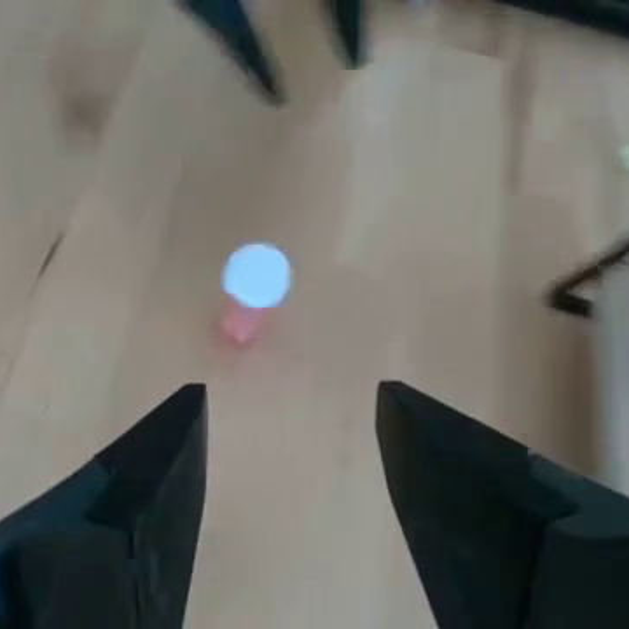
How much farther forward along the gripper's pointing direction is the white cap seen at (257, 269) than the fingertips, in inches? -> 5.0in.
